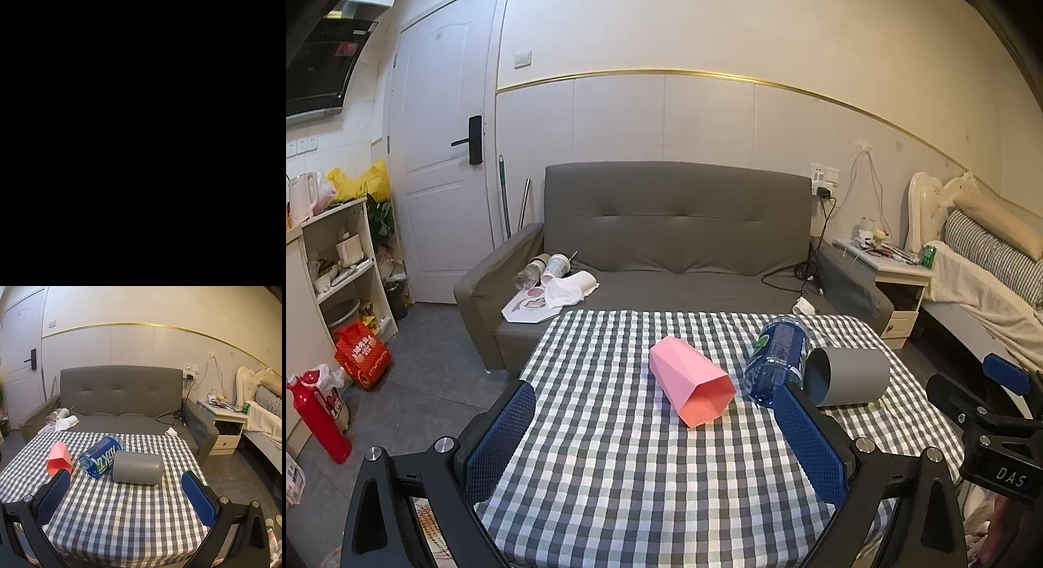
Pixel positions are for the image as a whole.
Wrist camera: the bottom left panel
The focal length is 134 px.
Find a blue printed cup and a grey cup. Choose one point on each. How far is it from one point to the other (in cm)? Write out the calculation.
Blue printed cup: at (101, 457), depth ~ 28.5 cm
Grey cup: at (137, 468), depth ~ 25.9 cm
Difference in the image plane ~ 7.8 cm
Depth difference = 28.5 - 25.9 = 2.6 cm
Straight-line distance = sqrt(difference in the image plane**2 + depth difference**2) = sqrt(7.8**2 + 2.6**2) = 8.2 cm
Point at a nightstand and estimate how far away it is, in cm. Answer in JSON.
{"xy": [229, 425], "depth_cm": 109.8}
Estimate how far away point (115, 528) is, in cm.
18.9
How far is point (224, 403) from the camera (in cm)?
106.5
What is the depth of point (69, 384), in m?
1.135
